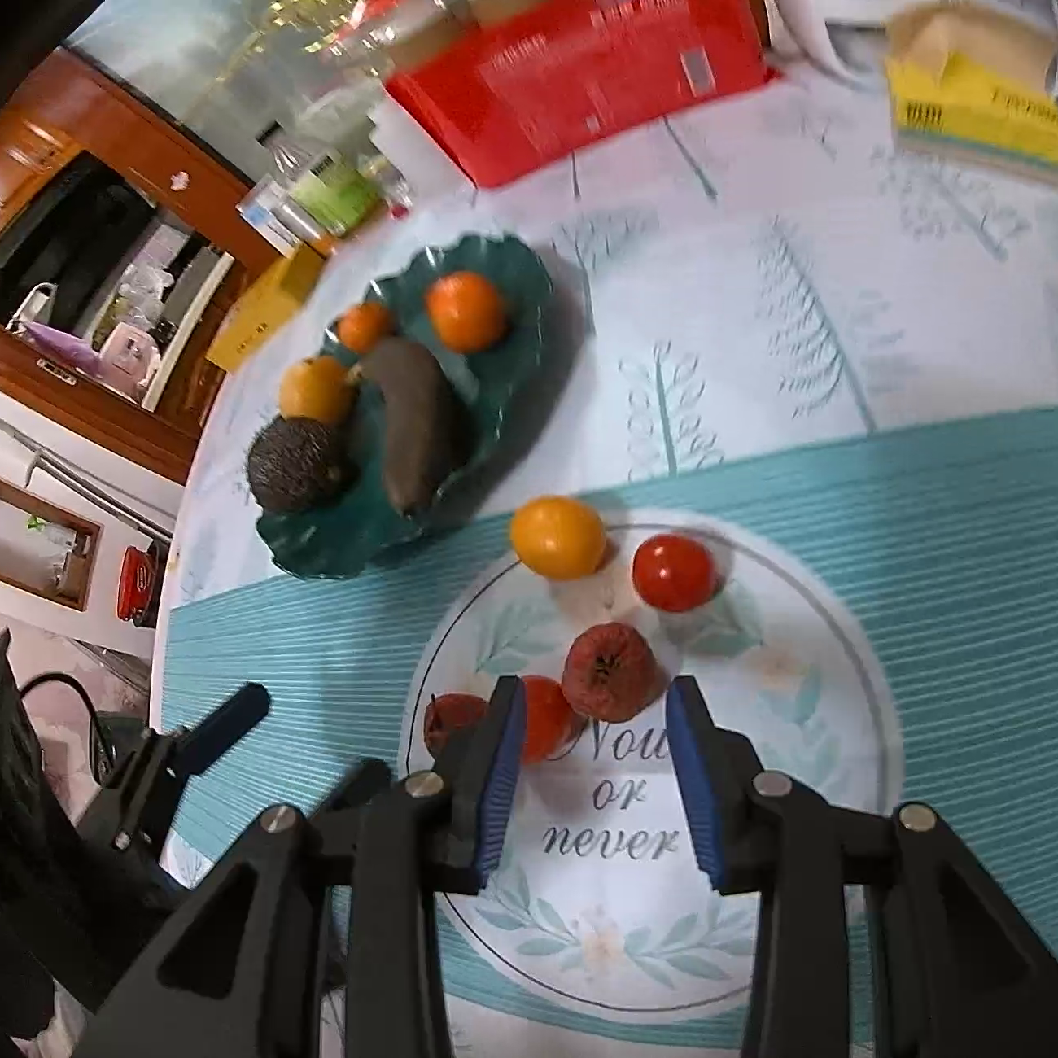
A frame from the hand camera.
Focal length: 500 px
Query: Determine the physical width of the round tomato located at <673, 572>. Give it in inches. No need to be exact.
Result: 1 in
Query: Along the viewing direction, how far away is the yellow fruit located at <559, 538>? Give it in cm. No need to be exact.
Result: 17 cm
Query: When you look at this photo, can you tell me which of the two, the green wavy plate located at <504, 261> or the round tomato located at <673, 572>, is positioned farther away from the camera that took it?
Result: the green wavy plate
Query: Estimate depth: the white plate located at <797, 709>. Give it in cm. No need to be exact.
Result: 15 cm
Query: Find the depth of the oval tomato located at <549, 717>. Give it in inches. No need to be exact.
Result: 6 in
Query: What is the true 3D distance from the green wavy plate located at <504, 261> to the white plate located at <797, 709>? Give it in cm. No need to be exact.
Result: 27 cm
